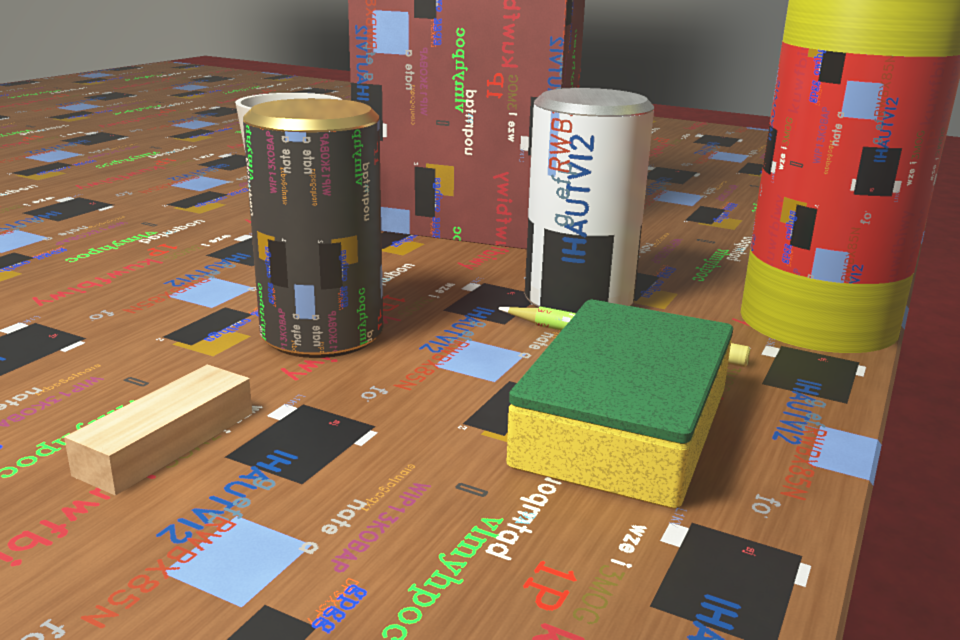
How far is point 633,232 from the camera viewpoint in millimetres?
499

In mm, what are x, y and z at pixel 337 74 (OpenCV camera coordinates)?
(-900, -1550, 5610)

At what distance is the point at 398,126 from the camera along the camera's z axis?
61.9cm

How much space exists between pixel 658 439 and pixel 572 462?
37 mm

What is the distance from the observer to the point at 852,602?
4.034 ft

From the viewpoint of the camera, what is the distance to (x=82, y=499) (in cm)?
34.0

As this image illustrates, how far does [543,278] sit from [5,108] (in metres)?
0.832

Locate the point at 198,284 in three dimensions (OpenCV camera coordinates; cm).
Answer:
(-17.4, -2.2, 54.8)

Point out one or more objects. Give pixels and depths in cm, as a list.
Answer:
- can [316, 224]: 42.5 cm
- sponge [621, 401]: 34.9 cm

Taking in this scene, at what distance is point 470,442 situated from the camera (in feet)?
1.266

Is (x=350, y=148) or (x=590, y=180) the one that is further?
(x=590, y=180)

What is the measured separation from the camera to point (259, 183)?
426 millimetres

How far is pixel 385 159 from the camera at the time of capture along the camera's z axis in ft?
2.071

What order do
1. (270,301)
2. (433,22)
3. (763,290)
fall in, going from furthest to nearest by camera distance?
(433,22) → (763,290) → (270,301)

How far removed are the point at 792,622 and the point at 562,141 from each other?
0.897 feet

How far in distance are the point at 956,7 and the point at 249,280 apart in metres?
0.411

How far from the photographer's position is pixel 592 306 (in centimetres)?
43.8

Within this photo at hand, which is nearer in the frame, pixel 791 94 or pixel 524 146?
pixel 791 94
